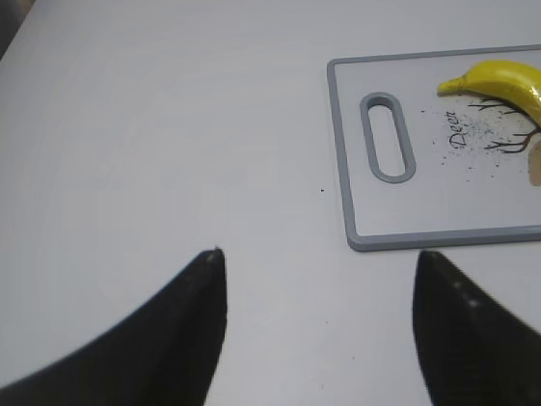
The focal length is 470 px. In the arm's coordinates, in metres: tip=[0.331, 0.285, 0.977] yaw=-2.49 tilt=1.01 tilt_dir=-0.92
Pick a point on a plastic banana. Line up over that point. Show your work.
Plastic banana: at (517, 83)
Where the gripper would land: below the image
Error right in the image ≈ 0.183 m
Error up in the image ≈ 0.272 m
Image right, in the arm's axes = (cos(yaw), sin(yaw)) = (cos(-2.49), sin(-2.49)) = (-0.795, -0.606)
Image up, in the arm's axes = (-sin(yaw), cos(yaw)) = (0.606, -0.795)
Move = error right × image right + error up × image up = 0.183 × (-0.795, -0.606) + 0.272 × (0.606, -0.795) = (0.019, -0.327) m
Goal = tip + move = (0.331, 0.285) + (0.019, -0.327) = (0.350, -0.042) m
Distance to move = √(0.019² + (-0.327)²) = 0.328 m
Already lined up (within 0.02 m)? 0.328 ≥ 0.02, so no
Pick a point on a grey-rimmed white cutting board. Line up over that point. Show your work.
Grey-rimmed white cutting board: at (480, 178)
Where the gripper would land: below the image
Error right in the image ≈ 0.139 m
Error up in the image ≈ 0.183 m
Image right, in the arm's axes = (cos(yaw), sin(yaw)) = (cos(-2.49), sin(-2.49)) = (-0.795, -0.606)
Image up, in the arm's axes = (-sin(yaw), cos(yaw)) = (0.606, -0.795)
Move = error right × image right + error up × image up = 0.139 × (-0.795, -0.606) + 0.183 × (0.606, -0.795) = (0.000, -0.230) m
Goal = tip + move = (0.331, 0.285) + (0.000, -0.230) = (0.331, 0.055) m
Distance to move = √(0.000² + (-0.230)²) = 0.230 m
Already lined up (within 0.02 m)? 0.230 ≥ 0.02, so no
